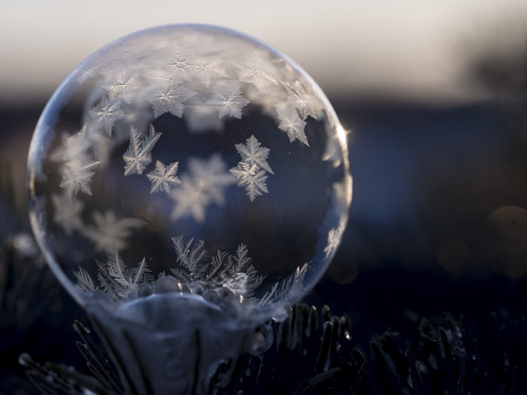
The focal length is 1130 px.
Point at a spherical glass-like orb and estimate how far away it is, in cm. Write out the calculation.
Pixel: (189, 180)
Endpoints: (30, 173), (351, 184)
Span in the image = √((351 - 30)² + (184 - 173)²) = 321 px
Physical span ≈ 4.2 cm
Depth = focal length × physical span / span in the image = 1130 × 4.2 / 321 = 14.8 cm
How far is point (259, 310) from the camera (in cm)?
14.6
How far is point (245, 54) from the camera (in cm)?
15.5
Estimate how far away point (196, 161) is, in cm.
14.7
